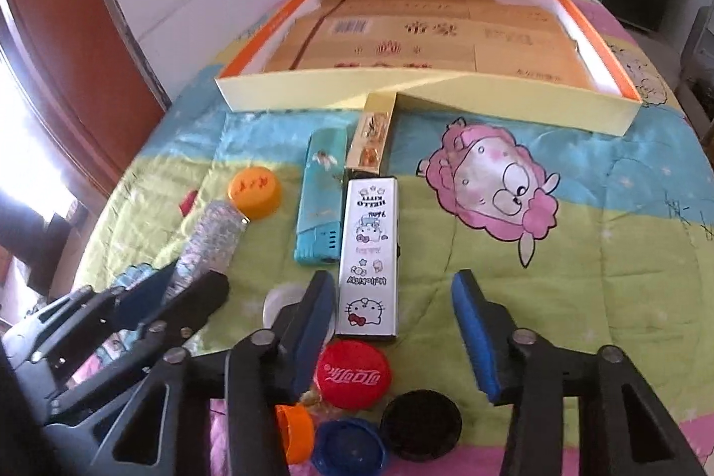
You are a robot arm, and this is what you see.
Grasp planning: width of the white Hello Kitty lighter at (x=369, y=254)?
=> 2.5 cm.
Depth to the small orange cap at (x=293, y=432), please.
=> 8.3 cm.
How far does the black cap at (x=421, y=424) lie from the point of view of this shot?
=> 9.2 cm.
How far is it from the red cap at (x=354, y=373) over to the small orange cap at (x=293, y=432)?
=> 3.4 cm.
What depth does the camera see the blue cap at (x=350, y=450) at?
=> 9.1 cm.
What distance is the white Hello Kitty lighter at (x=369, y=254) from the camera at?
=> 13.2 cm.
